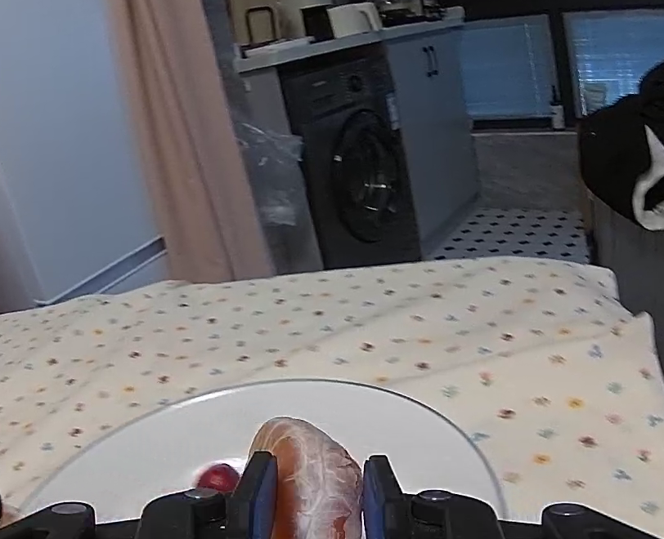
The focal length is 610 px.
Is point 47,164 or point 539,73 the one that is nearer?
point 47,164

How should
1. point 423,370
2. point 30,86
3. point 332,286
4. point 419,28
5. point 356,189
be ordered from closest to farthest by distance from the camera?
1. point 423,370
2. point 332,286
3. point 30,86
4. point 356,189
5. point 419,28

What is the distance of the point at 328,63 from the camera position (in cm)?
178.8

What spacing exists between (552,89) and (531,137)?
24.9 cm

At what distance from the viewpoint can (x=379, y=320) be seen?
1.358 ft

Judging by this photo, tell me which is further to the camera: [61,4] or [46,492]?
[61,4]

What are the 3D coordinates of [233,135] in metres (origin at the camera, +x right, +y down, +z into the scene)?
(-0.224, -0.309, 1.368)

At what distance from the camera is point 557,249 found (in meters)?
2.238

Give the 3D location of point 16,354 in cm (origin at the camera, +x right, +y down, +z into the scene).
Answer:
(-28.9, 7.3, 50.4)

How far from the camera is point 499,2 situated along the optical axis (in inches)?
97.95

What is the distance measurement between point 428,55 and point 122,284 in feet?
5.451

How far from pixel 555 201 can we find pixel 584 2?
904 millimetres

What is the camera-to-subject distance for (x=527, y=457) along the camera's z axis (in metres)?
0.262

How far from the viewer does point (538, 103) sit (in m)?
2.596

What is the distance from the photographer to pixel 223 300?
51.1 cm

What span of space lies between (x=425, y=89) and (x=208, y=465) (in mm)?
2228

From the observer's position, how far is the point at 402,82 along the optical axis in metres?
2.165

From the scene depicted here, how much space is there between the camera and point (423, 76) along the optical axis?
230.9cm

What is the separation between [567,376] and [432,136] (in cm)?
216.8

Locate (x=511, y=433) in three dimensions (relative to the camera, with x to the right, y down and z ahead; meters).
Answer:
(0.087, 0.078, 0.279)

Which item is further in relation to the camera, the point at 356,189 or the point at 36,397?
the point at 356,189

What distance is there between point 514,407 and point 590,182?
0.849 m

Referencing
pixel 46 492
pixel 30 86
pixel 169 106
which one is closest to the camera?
pixel 46 492
